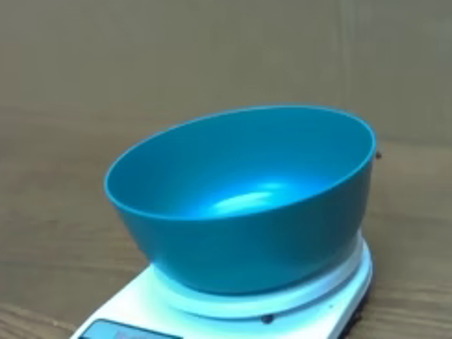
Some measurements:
In the real world, how wide is the bowl at (239, 189)?
Answer:
14.0 centimetres
Camera-to-bowl at (239, 189) range?
Answer:
45.3 centimetres
